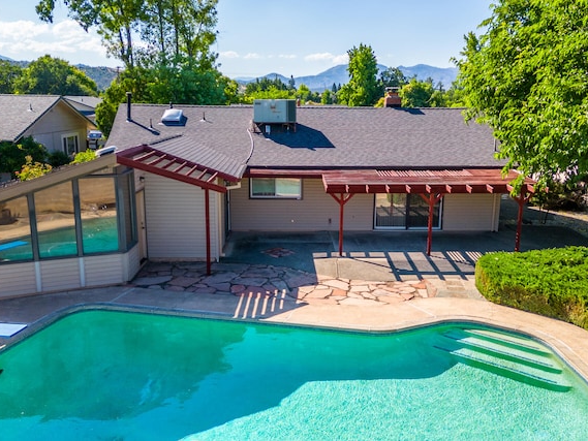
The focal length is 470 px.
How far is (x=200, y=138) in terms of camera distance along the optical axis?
63.4 ft

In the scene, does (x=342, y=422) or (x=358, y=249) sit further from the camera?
(x=358, y=249)

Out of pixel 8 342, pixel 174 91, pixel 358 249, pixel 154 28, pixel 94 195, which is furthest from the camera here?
pixel 154 28

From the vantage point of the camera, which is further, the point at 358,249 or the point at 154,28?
the point at 154,28

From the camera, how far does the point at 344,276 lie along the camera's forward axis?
13.9 meters

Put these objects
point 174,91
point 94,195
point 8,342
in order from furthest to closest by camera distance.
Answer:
point 174,91, point 94,195, point 8,342

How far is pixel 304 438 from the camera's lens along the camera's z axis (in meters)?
7.57

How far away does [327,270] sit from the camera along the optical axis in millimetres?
14380

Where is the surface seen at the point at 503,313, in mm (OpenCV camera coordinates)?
(5062, 2244, 11377)

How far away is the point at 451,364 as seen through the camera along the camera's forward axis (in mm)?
9743

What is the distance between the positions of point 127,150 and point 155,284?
367 cm

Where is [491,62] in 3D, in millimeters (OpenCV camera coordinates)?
(5603, -4488, 13386)

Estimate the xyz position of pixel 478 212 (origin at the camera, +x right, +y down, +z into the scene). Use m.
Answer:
(7.22, -0.32, 18.41)

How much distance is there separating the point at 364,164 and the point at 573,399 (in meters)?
10.8

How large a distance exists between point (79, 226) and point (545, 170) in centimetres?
1221

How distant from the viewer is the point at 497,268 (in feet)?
39.6

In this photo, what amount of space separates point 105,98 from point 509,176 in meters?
27.0

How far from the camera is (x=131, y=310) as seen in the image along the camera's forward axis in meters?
11.4

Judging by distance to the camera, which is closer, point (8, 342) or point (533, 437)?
point (533, 437)

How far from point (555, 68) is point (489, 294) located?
5.76 m

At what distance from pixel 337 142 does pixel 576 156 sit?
9.46 m

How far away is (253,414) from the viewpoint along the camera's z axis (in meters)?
8.19

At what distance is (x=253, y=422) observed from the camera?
7.97 meters
